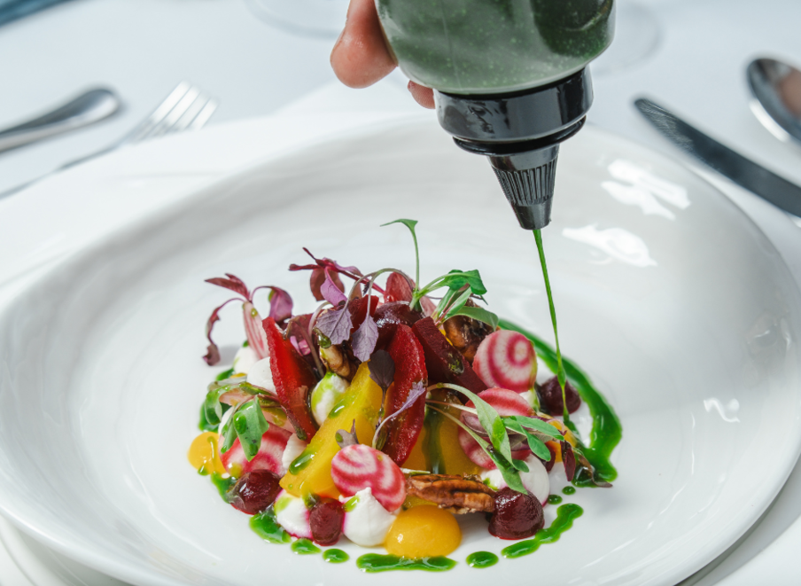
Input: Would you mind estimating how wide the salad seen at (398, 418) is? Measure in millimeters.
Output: Just about 134 mm.
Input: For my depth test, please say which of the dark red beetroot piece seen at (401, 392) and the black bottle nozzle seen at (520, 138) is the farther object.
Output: The dark red beetroot piece, it's more distant.
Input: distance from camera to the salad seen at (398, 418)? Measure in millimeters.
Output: Estimated at 378 mm.
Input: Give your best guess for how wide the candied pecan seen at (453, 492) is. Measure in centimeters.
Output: The candied pecan seen at (453, 492): about 1.1 cm.
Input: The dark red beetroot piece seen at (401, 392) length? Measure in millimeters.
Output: 44 mm.
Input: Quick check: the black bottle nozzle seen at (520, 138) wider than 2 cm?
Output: yes
